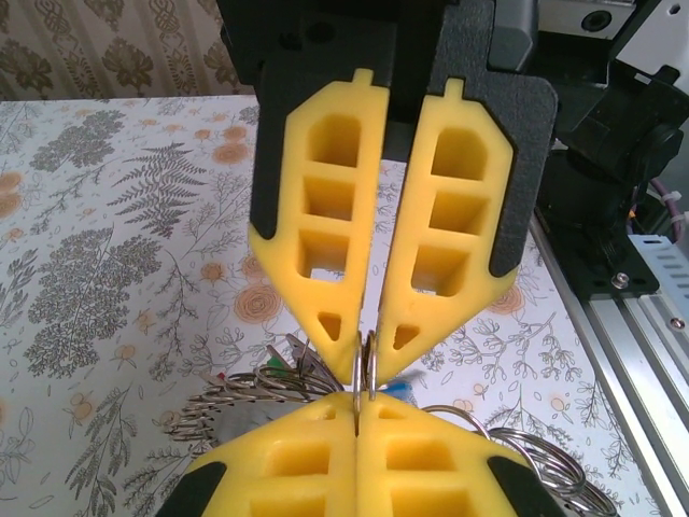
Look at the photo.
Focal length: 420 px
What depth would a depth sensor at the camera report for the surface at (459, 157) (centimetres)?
The distance between the lens and the surface at (459, 157) is 9.1 cm.

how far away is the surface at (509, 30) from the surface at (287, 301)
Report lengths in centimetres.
The distance separating the surface at (287, 301) and the surface at (509, 30) is roughly 7.1 cm.

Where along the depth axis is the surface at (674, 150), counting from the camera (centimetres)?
The surface at (674, 150) is at a depth of 31.4 cm.

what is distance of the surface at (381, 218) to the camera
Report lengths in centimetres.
The surface at (381, 218) is at a depth of 41.6 cm.

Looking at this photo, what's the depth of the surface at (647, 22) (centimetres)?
In this image, the depth of the surface at (647, 22) is roughly 28.3 cm.

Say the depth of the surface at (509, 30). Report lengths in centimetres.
The surface at (509, 30) lies at roughly 8.3 cm from the camera.

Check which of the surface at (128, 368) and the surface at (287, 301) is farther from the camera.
As for the surface at (128, 368) and the surface at (287, 301), the farther away is the surface at (128, 368).

